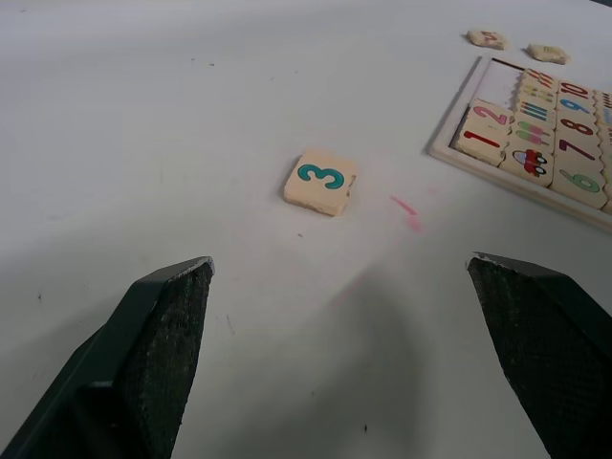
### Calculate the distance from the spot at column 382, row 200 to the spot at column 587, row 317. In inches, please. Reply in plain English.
About 4 inches, straight-line.

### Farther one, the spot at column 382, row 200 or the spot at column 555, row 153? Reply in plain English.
The spot at column 555, row 153, it's more distant.

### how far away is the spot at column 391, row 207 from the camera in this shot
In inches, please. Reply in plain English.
Approximately 7 inches.

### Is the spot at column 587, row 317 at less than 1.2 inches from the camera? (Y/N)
N

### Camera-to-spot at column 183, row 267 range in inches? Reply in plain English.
The depth is 3 inches.

